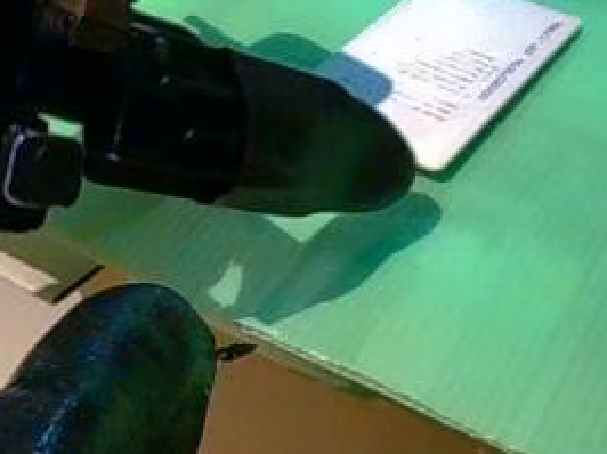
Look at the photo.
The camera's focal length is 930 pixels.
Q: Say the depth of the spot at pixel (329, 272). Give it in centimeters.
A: 22.1 cm
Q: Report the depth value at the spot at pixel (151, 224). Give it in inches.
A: 9.3 in
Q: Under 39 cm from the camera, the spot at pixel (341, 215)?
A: yes
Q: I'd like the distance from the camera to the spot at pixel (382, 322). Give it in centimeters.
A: 20.9 cm
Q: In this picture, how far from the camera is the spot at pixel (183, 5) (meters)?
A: 0.280 m
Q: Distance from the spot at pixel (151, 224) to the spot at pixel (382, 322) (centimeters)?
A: 6.5 cm
